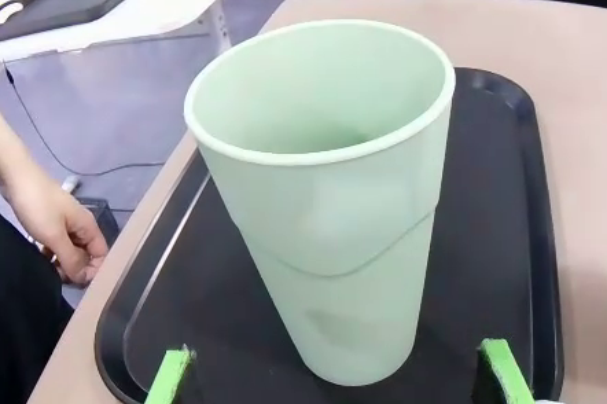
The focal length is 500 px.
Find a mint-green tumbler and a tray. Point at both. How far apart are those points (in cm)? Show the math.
Mint-green tumbler: pixel (317, 121), depth ~ 20.2 cm
Tray: pixel (192, 290), depth ~ 30.4 cm
Difference in the image plane ~ 11.9 cm
Depth difference = 30.4 - 20.2 = 10.2 cm
Straight-line distance = sqrt(difference in the image plane**2 + depth difference**2) = sqrt(11.9**2 + 10.2**2) = 15.7 cm
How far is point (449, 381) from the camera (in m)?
0.244
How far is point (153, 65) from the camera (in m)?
2.531
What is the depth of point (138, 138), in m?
2.030
